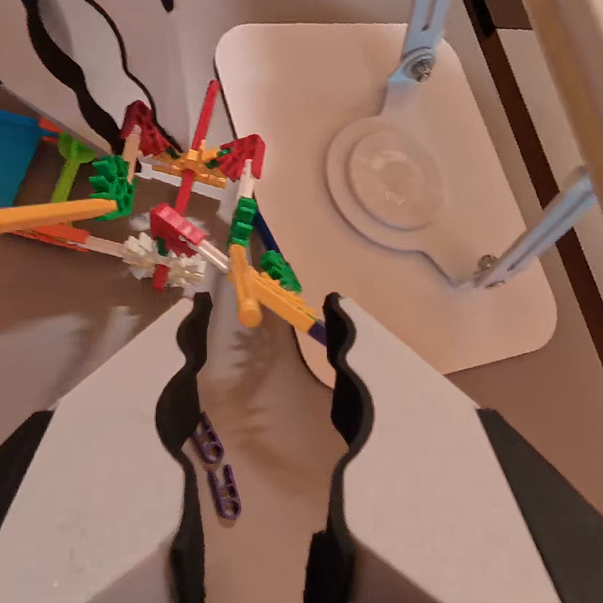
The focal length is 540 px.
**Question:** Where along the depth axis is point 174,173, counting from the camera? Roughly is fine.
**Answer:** about 25 centimetres

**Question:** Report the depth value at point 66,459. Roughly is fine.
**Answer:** about 8 centimetres

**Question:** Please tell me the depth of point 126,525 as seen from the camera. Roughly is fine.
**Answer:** about 7 centimetres

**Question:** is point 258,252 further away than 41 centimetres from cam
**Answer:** no

